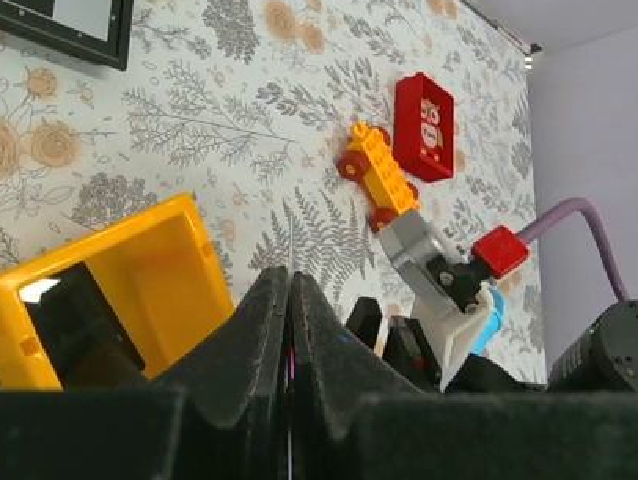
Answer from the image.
Query: The surface at (27, 19) is how far from the camera?
[A] 345 mm
[B] 505 mm
Result: A
Query: What depth would a depth sensor at the camera report for the surface at (255, 214)?
[A] 235 mm
[B] 1002 mm
[C] 485 mm
Result: C
Query: If you stretched a string from the surface at (337, 121) straight to the surface at (324, 358), how long would it be?
[A] 502 mm
[B] 785 mm
Result: A
Query: How far does the camera sit from the surface at (324, 358)?
[A] 91 mm
[B] 151 mm
Result: A
